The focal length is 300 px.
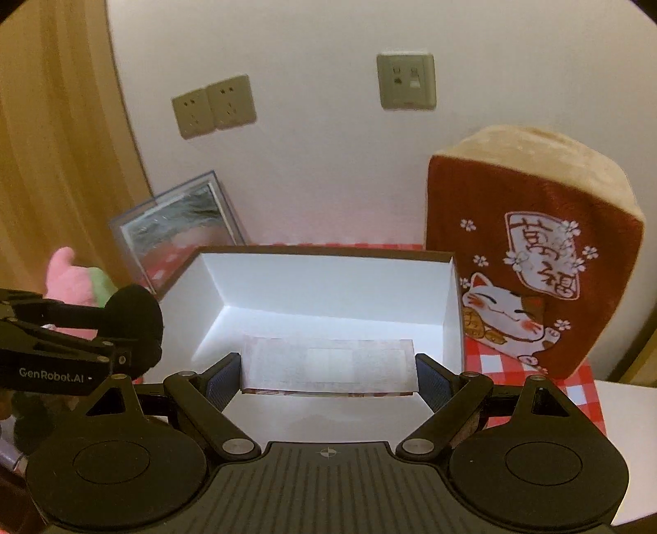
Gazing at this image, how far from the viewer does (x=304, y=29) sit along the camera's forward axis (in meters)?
0.35

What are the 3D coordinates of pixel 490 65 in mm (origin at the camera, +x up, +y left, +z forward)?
(324, -242, 322)

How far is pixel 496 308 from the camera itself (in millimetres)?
307

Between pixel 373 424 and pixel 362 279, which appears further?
pixel 362 279

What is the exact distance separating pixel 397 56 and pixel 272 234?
1.347 feet

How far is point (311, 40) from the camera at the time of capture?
1.188ft

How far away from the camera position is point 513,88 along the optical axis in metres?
0.33

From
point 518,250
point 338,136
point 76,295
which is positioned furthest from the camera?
point 338,136

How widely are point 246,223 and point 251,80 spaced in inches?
11.41

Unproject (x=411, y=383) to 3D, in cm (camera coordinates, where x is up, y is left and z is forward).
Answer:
(-4.3, -3.6, 12.4)

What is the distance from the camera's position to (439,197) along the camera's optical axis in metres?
0.29

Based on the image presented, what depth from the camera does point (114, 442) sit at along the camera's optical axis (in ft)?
0.16

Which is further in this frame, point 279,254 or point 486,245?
point 279,254

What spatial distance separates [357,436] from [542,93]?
0.54 meters

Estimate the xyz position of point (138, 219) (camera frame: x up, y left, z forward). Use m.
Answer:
(0.112, 0.332, 0.459)

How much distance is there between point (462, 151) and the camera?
0.858ft

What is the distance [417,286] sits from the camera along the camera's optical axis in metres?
0.35

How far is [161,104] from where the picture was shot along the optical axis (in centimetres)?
46.7

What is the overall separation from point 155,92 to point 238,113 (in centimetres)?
20.4

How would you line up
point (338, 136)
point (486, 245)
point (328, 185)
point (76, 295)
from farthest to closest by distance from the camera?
point (328, 185) > point (338, 136) > point (76, 295) > point (486, 245)

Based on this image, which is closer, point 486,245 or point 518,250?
point 518,250

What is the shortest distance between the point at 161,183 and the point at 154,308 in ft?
1.70

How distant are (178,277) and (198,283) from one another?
41 millimetres
